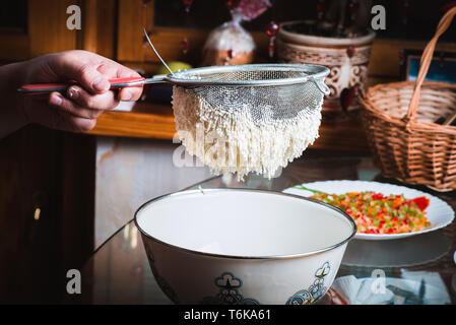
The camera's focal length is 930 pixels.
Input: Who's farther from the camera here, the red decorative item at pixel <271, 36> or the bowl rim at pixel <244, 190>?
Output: The red decorative item.
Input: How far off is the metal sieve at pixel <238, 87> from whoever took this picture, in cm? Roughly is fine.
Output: 103 centimetres.
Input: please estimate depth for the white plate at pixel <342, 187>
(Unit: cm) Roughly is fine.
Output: 131 centimetres.
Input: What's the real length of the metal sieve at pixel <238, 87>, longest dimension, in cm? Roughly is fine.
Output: 35 centimetres.
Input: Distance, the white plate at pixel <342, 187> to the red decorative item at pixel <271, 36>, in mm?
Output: 498 millimetres.
